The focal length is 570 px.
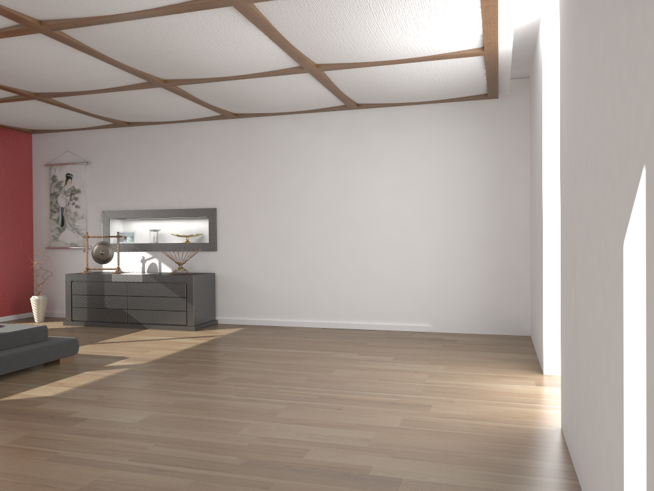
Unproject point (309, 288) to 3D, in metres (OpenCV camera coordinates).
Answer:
(-0.20, 0.49, 6.39)

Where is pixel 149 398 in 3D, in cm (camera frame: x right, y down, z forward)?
(-111, 95, 353)

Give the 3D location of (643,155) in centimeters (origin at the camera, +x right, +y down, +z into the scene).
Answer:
(70, -20, 124)

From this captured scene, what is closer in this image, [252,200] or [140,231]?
[252,200]

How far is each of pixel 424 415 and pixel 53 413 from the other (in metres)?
2.10

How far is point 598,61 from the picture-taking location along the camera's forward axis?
1790 millimetres

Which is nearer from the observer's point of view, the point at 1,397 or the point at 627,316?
the point at 627,316

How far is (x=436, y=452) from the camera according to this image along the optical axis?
260cm

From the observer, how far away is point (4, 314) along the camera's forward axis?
23.2ft

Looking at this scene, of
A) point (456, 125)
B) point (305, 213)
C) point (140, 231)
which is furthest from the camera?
point (140, 231)

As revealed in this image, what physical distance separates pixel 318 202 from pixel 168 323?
214 cm

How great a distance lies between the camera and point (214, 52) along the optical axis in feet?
13.3

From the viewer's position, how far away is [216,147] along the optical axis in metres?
6.70

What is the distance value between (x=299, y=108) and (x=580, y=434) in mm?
4421

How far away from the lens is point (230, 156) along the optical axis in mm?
6656

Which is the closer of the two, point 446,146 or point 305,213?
point 446,146

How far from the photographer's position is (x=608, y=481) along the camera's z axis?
166cm

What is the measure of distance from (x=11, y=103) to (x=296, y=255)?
3.28 metres

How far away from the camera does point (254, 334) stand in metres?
5.91

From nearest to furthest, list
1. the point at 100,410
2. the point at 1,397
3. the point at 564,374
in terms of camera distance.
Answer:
the point at 564,374
the point at 100,410
the point at 1,397

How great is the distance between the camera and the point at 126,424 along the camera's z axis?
3.04m

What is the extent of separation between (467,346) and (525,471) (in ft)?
9.23

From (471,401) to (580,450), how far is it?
3.93ft
